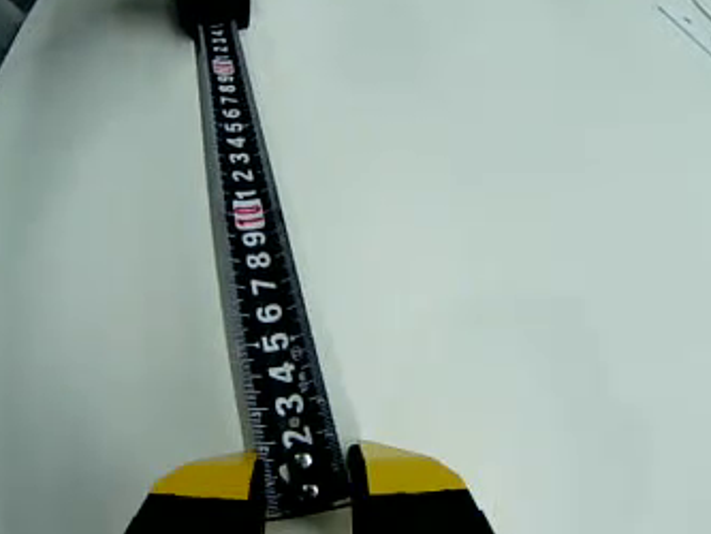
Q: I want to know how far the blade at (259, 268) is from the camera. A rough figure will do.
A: 149 millimetres
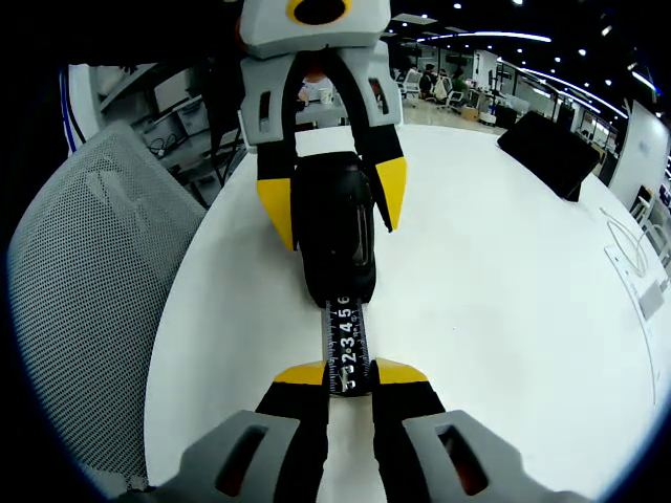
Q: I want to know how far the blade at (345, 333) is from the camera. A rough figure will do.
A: 127 millimetres
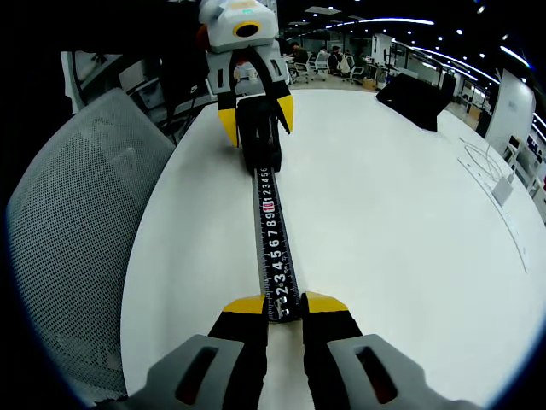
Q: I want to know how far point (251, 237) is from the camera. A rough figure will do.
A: 161 millimetres
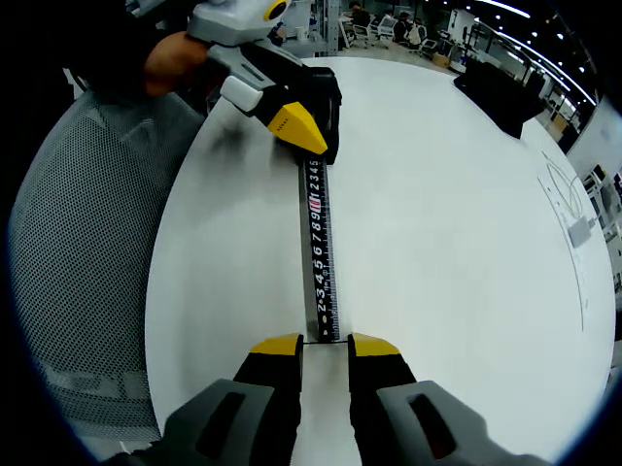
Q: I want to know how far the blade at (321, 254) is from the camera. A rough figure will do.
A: 148 millimetres
